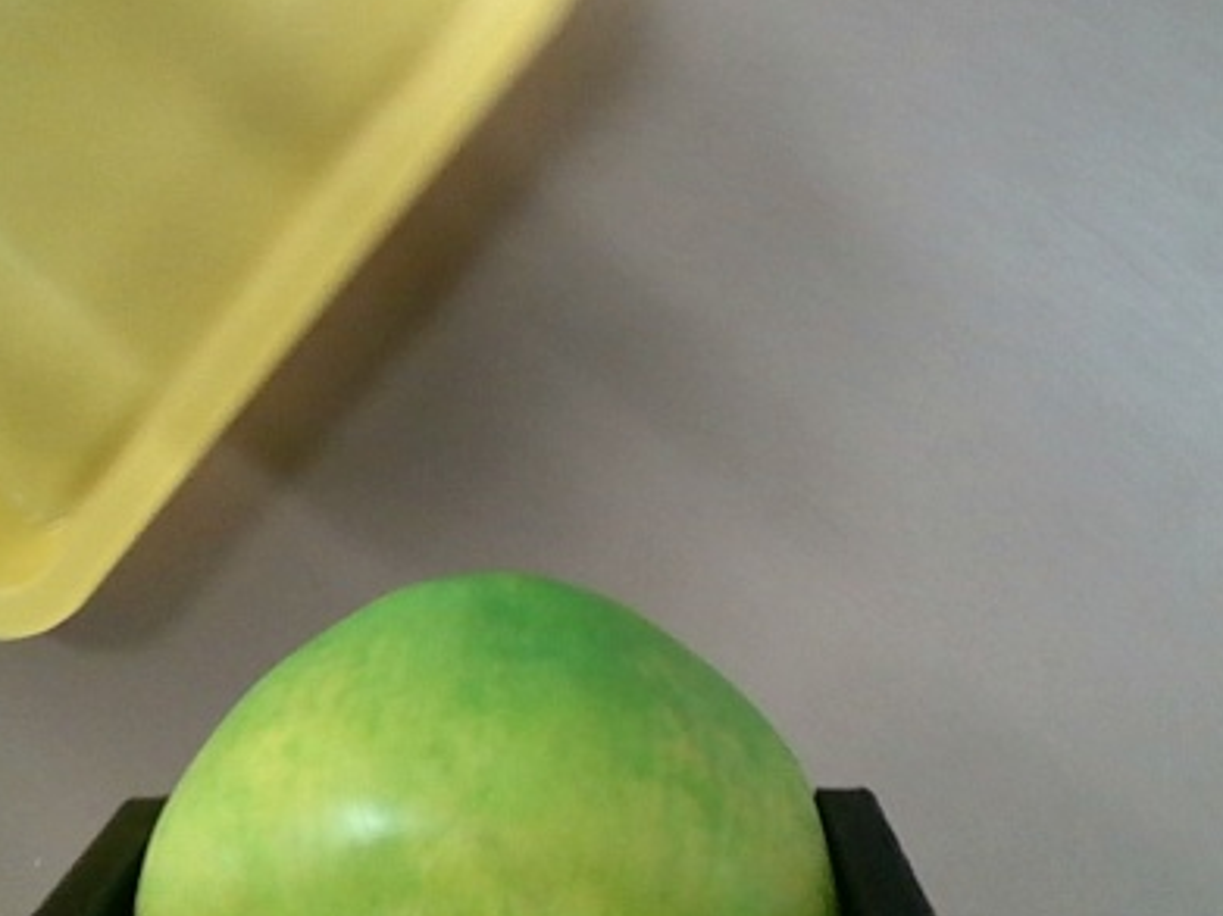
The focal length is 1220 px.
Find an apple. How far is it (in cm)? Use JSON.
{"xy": [486, 873], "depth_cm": 11.7}
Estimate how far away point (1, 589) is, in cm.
31.7
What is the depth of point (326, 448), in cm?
32.7
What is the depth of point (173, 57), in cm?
31.3
